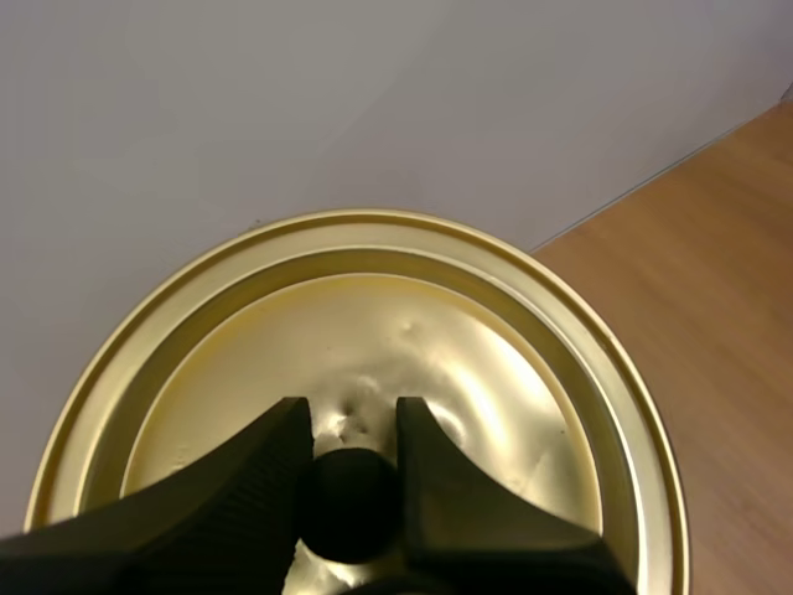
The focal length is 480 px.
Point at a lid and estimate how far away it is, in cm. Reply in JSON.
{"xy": [351, 310], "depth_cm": 14.9}
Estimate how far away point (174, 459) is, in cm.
13.9
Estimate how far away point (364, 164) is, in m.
0.242
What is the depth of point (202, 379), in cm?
14.5
